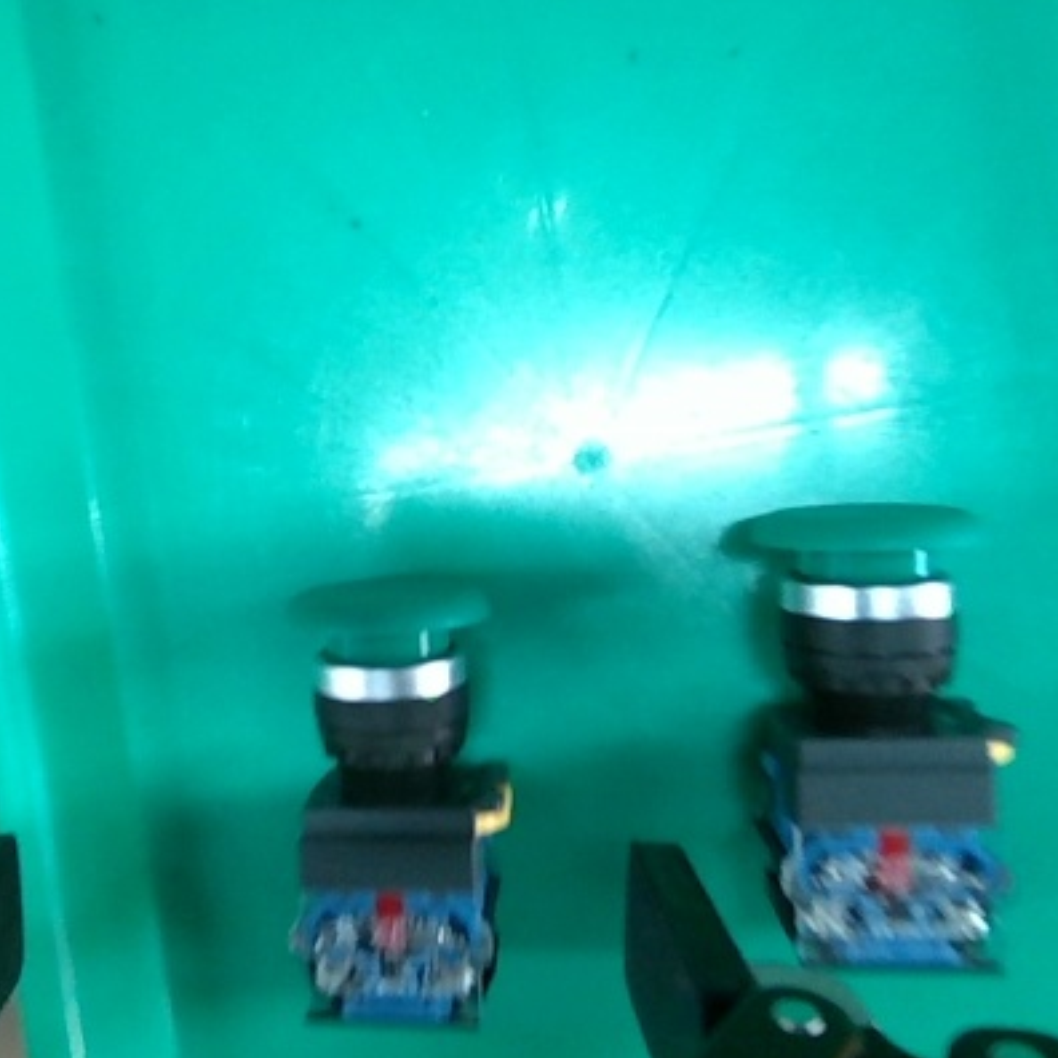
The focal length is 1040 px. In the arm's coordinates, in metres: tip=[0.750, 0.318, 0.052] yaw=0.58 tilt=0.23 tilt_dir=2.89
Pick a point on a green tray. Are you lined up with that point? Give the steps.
Green tray: at (511, 220)
Spot straight below the gripper: (362, 827)
Gap right in the image ≈ 0.028 m
Gap up in the image ≈ 0.118 m
Image right, in the arm's axes = (cos(yaw), sin(yaw)) = (cos(0.58), sin(0.58)) = (0.836, 0.548)
Image up, in the arm's axes = (-sin(yaw), cos(yaw)) = (-0.548, 0.836)
Move = gap right × image right + gap up × image up = 0.028 × (0.836, 0.548) + 0.118 × (-0.548, 0.836) = (-0.041, 0.114) m
Target = tip + move = (0.750, 0.318) + (-0.041, 0.114) = (0.709, 0.432) m
Distance to move = √((-0.041)² + 0.114²) = 0.121 m
Lined up (within 0.02 m)? 0.121 ≥ 0.02, so no
